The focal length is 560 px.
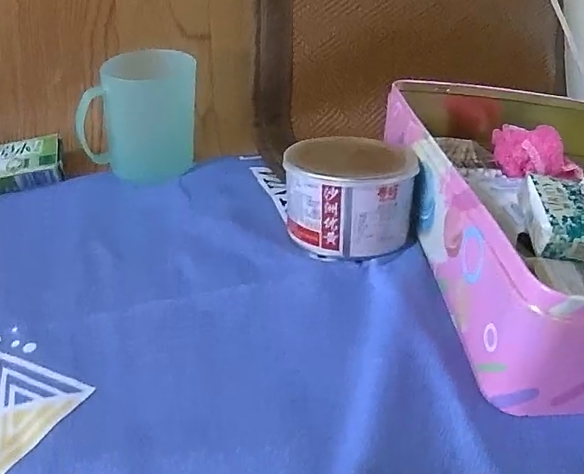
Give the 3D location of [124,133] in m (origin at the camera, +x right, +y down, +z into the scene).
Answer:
(-0.136, -0.088, 0.445)

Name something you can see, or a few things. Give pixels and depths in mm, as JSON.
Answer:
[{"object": "pink biscuit tin", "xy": [564, 355], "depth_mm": 216}, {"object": "round can", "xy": [350, 208], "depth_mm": 328}, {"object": "green patterned tissue pack", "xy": [583, 221], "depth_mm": 295}, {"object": "mint mug", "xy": [141, 114], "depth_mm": 435}]

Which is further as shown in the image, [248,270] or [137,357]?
[248,270]

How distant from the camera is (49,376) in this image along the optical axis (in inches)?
9.86

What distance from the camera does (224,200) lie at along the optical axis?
1.372ft

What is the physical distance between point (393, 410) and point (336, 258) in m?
0.130

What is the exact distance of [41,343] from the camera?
27.2cm

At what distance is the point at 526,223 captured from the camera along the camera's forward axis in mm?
316

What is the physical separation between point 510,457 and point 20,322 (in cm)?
26.1

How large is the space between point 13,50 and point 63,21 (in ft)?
0.179

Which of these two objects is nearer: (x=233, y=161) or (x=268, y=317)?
(x=268, y=317)

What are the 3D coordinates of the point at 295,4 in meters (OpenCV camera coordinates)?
(0.004, -0.221, 0.498)

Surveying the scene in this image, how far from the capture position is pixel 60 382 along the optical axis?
248 millimetres

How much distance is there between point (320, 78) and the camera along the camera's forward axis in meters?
0.533

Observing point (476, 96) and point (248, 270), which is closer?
point (248, 270)

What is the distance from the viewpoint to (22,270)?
1.101 ft

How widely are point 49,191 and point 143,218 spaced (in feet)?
0.382

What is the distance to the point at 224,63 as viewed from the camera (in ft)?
1.749
